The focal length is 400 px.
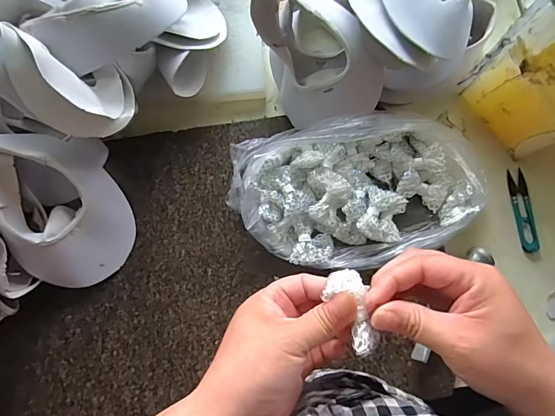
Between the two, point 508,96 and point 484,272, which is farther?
point 508,96

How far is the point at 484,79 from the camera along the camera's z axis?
458 millimetres

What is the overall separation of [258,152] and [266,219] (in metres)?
0.075

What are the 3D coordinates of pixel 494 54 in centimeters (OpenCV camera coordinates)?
(23.1, -16.3, 42.5)

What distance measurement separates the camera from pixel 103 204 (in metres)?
0.441

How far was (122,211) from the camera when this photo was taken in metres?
0.458

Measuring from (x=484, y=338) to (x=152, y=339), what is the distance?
0.338 meters

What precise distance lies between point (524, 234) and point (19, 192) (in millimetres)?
566

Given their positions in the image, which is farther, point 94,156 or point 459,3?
point 94,156

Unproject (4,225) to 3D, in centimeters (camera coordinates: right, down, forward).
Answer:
(-26.9, 1.7, 39.4)

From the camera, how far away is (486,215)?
1.590 feet

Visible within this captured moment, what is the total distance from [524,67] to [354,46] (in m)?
0.171

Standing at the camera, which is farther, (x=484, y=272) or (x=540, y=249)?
(x=540, y=249)

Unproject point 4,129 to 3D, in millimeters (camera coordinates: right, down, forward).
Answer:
(-296, -85, 434)

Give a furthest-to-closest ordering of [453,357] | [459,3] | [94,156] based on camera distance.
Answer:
[94,156], [459,3], [453,357]

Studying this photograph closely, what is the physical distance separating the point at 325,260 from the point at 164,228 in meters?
0.191

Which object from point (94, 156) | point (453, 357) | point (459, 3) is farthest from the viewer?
point (94, 156)

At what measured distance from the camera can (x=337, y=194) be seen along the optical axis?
1.448 feet

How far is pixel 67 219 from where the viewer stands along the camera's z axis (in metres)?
0.432

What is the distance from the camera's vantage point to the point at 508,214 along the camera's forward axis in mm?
480

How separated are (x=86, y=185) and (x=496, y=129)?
48.0 centimetres

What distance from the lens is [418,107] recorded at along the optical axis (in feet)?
1.671

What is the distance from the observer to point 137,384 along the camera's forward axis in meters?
0.429
